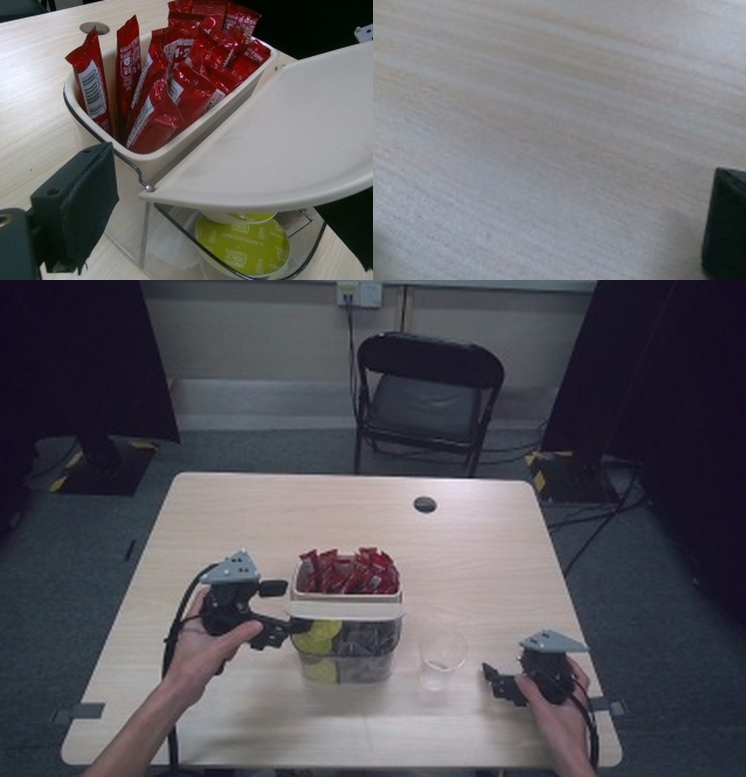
1. Let me know the depth of the point at column 585, row 32. Give it in inches. Round it. Answer in a sentence.
Judging by eye, the point at column 585, row 32 is 6 inches from the camera.
2. Tell me the distance from the viewpoint to the point at column 489, row 31. Give it in inches. Round it. Answer in a sentence.
In camera coordinates, the point at column 489, row 31 has a depth of 6 inches.
3. Between the point at column 656, row 234 and the point at column 389, row 19, what's closest to the camera? Answer in a sentence.
Of the point at column 656, row 234 and the point at column 389, row 19, the one in front from the camera's view is the point at column 656, row 234.
4. At what distance from the camera does the point at column 386, row 247 appear? Give it in inches. Round it. Answer in a sentence.
From the lens, the point at column 386, row 247 is about 4 inches away.
5. I'd like to know the distance between the point at column 400, row 200 and the point at column 585, row 32. Give it in inches. Round it. Reply in plain English.
Straight-line distance, the point at column 400, row 200 to the point at column 585, row 32: 3 inches.
6. Taking 9 inches as the threshold, is the point at column 400, row 200 beyond it from the camera? Answer yes or no.
No.
